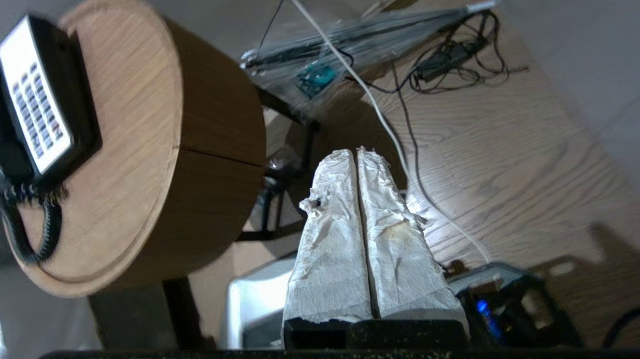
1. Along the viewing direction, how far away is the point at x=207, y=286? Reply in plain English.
The point at x=207, y=286 sits about 110.3 cm away.
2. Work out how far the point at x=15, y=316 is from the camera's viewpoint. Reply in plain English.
Maybe 68.0 cm.
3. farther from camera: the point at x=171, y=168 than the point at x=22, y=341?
Nope.
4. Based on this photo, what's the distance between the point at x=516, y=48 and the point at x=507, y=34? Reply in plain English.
~4.2 cm
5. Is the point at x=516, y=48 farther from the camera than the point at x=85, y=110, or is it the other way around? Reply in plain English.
The point at x=516, y=48 is deeper.
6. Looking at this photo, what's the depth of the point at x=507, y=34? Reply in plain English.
Looks like 75.3 cm.
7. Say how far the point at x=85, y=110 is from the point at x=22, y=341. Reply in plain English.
It's about 55.0 cm.
